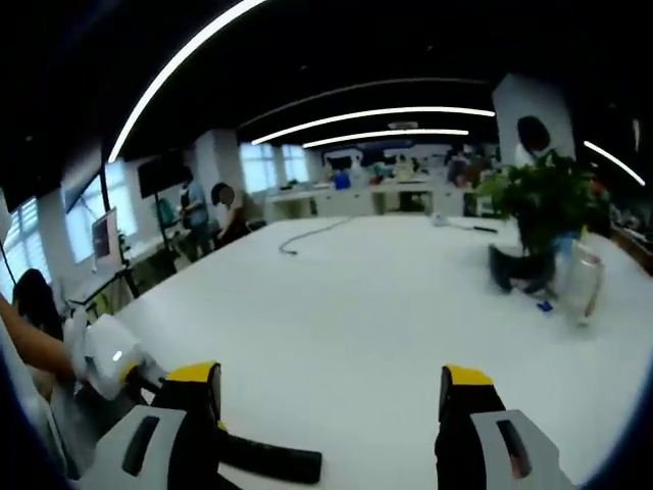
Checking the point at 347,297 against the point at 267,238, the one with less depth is the point at 347,297.
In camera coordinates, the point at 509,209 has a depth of 383mm.
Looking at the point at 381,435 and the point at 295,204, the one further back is the point at 295,204.
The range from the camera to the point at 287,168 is 4734mm.
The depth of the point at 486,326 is 284mm.
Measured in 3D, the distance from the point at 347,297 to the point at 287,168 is 4975mm.
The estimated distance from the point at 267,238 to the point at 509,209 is 965mm.
